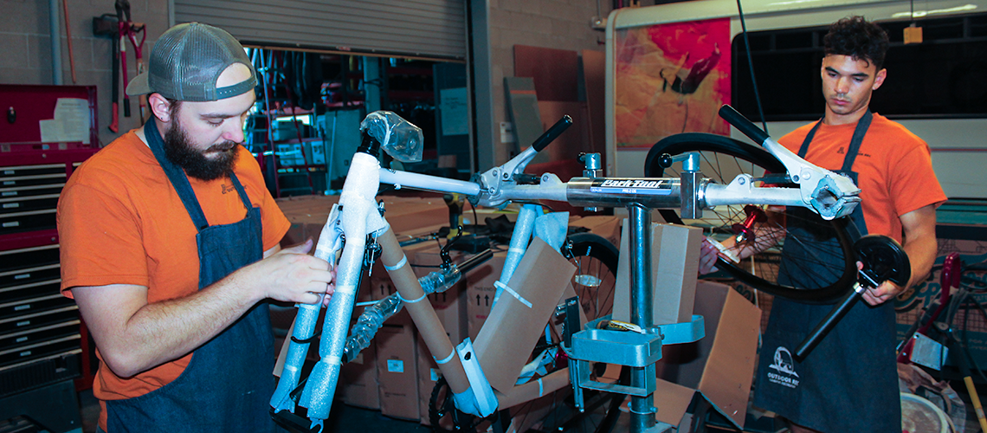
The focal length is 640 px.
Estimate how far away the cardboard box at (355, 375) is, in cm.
332.0
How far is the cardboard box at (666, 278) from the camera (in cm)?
156.2
